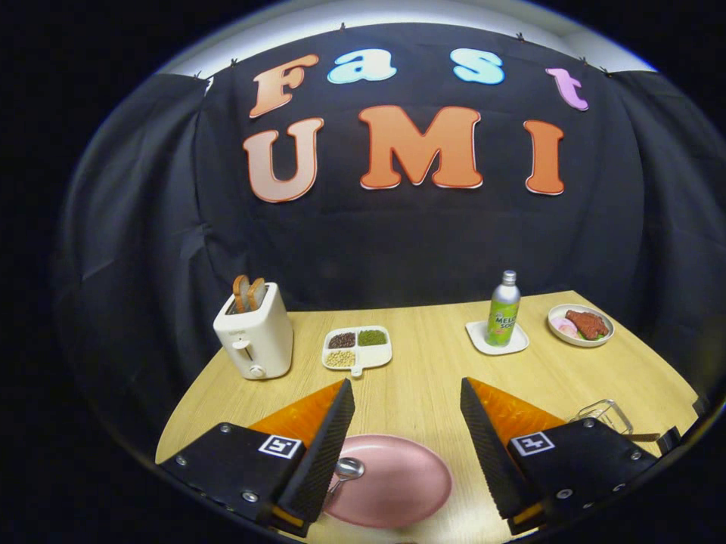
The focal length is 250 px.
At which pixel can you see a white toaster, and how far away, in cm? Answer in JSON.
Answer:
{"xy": [254, 332], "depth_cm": 42.5}

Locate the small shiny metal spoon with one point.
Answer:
[346,470]

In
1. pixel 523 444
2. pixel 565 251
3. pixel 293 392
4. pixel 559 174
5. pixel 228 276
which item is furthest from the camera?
pixel 228 276

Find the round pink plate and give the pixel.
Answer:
[401,483]

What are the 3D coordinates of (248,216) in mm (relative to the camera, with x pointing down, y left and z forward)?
(-226, 416, 803)

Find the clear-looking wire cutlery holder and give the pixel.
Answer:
(603, 414)

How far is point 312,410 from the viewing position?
0.10 meters

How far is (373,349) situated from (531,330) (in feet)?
1.28

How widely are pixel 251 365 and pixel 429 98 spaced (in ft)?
2.96

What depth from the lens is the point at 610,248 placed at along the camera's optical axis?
0.57 m

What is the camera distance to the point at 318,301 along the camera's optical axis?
88.9 centimetres

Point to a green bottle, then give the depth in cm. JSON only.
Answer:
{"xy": [504, 310], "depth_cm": 43.2}

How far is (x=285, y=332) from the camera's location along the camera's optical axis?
54.4 cm

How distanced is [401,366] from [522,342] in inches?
11.08

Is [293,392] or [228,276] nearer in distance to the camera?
[293,392]

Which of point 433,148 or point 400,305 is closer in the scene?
point 433,148

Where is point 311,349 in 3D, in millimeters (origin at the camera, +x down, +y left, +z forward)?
(209, 130, 560)

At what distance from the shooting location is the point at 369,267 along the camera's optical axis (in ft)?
2.60

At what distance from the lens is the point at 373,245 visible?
760mm

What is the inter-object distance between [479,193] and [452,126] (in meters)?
0.25

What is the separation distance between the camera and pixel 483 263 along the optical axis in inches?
28.01

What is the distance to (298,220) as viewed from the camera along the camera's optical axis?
2.535ft

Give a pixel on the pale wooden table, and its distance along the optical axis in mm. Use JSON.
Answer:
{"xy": [416, 363], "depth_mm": 469}
